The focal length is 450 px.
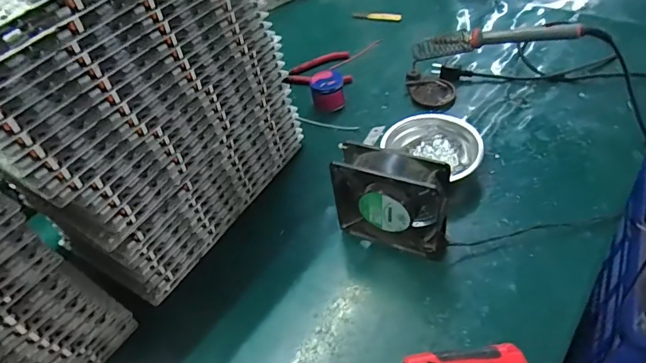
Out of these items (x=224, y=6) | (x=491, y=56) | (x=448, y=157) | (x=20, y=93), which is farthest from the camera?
(x=491, y=56)

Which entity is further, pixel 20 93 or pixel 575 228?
pixel 575 228

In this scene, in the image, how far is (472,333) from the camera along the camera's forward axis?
1.469 feet

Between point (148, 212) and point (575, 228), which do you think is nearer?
point (148, 212)

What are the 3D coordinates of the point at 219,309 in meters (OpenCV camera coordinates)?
(-0.119, 0.146, 0.515)

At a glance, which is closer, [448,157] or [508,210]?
[508,210]

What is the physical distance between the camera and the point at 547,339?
0.436 meters

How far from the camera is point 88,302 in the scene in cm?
43.6

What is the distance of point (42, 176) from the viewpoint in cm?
36.1

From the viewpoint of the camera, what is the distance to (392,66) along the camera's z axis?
77.8cm

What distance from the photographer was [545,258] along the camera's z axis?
0.493 meters

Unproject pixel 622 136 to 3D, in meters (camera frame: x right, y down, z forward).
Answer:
(0.391, -0.058, 0.590)

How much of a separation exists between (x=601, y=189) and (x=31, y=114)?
593 millimetres

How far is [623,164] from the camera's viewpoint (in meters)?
0.560

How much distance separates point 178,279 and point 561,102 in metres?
0.578

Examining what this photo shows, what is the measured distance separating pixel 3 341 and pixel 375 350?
0.332 m

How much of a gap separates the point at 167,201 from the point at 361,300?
23.7 centimetres

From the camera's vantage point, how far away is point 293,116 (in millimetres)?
637

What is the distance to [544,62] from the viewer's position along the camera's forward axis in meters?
0.709

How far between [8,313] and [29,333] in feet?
0.086

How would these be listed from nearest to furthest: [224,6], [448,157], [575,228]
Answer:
1. [224,6]
2. [575,228]
3. [448,157]

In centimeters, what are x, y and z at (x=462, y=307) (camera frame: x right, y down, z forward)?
(14.4, 13.1, 46.7)

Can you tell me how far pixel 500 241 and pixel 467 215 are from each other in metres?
0.055
